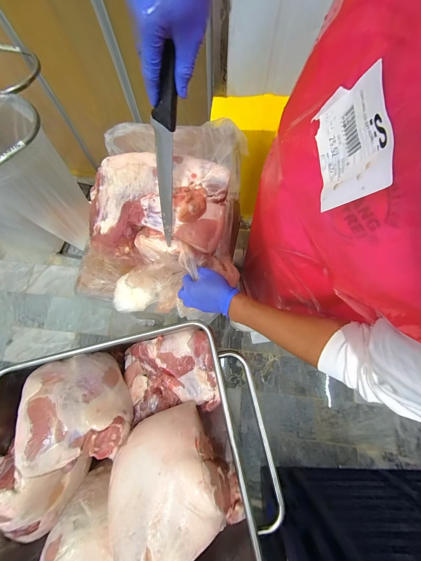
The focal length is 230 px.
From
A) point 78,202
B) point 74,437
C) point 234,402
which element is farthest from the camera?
point 234,402

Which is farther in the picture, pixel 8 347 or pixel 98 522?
pixel 8 347

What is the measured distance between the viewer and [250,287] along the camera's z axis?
3.039 ft

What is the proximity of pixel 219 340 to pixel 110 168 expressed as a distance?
3.394 ft

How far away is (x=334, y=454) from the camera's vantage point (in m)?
1.144

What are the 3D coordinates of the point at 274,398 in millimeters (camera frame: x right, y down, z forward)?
(339, 626, 1202)

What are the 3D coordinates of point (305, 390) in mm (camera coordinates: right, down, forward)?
(512, 591, 1221)

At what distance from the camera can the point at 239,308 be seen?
42.2cm

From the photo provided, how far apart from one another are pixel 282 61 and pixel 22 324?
1.737m

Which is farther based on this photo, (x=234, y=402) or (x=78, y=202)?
(x=234, y=402)

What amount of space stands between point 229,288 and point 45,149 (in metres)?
0.905

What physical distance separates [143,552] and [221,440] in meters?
0.335

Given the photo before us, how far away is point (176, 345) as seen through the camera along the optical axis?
2.549 ft

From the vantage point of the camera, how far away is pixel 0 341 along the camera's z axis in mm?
1264

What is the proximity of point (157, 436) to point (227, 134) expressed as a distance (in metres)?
0.880

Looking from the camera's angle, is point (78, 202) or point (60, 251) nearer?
point (78, 202)

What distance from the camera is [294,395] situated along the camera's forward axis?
121.1 cm

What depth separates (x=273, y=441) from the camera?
114.2 centimetres

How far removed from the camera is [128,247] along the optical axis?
1.683 ft

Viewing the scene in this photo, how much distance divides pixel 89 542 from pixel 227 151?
109.7cm

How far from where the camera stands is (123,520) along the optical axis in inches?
18.95

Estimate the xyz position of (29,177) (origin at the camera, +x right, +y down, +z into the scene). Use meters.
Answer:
(-0.647, -0.367, 0.811)

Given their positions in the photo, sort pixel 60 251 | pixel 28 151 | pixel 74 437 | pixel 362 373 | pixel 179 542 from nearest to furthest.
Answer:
pixel 362 373
pixel 179 542
pixel 74 437
pixel 28 151
pixel 60 251
